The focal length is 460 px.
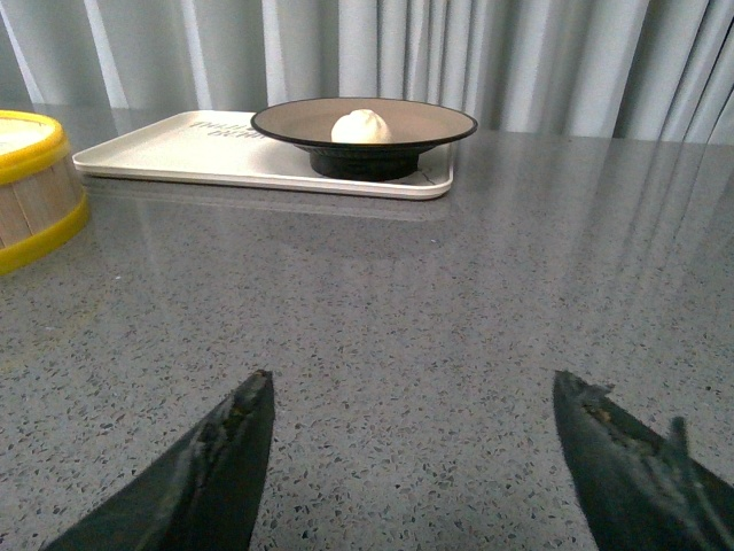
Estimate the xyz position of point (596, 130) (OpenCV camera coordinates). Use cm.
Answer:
(32.6, -21.4, 64.4)

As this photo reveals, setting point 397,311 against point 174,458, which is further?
point 397,311

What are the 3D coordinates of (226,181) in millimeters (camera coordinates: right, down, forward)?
(-131, -92, 423)

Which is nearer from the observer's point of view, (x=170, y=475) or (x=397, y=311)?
(x=170, y=475)

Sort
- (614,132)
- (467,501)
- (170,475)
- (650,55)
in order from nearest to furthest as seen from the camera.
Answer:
(170,475), (467,501), (650,55), (614,132)

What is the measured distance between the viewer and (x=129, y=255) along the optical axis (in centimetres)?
30.8

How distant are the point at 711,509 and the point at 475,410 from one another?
0.133 meters

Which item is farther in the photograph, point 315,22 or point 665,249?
point 315,22

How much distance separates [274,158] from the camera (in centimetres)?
50.4

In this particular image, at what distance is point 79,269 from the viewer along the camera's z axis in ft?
0.958

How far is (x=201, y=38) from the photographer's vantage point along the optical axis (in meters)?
0.656

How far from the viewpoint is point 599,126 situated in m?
0.640

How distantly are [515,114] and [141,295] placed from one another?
58.2cm

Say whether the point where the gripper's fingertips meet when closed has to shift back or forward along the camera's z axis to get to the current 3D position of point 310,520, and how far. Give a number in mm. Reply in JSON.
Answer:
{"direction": "forward", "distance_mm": 49}

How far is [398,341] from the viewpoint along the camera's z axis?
0.761 ft

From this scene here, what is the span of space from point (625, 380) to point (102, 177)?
1.555ft

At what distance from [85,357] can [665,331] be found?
298 mm

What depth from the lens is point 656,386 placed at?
208 mm

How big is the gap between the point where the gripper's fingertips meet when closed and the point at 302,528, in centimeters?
8.0

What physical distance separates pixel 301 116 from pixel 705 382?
0.454 meters

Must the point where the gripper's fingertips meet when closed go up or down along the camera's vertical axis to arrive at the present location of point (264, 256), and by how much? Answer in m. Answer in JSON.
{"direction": "up", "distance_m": 0.039}

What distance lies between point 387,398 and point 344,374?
0.024 m

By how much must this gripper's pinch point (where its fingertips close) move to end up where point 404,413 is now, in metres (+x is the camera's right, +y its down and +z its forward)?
(0.007, 0.033, 0.090)

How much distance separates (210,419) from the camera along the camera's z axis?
79 mm

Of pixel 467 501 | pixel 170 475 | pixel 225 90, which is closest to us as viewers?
pixel 170 475

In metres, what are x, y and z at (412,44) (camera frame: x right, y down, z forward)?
(0.060, -0.318, 0.610)

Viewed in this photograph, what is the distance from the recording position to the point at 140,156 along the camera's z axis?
50.7 cm
